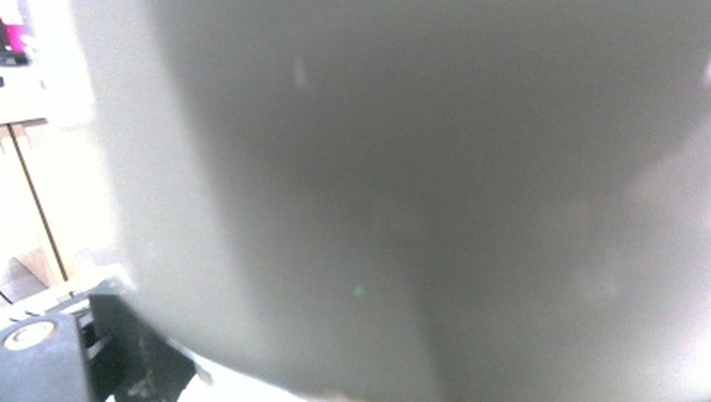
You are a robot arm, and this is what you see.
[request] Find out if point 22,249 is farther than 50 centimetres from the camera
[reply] yes
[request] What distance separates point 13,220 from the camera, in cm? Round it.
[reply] 117 centimetres
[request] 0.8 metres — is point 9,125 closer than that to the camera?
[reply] no
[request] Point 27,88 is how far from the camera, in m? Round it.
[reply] 1.20 metres
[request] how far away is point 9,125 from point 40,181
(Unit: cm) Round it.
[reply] 18 centimetres
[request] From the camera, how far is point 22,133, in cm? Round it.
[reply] 114 centimetres
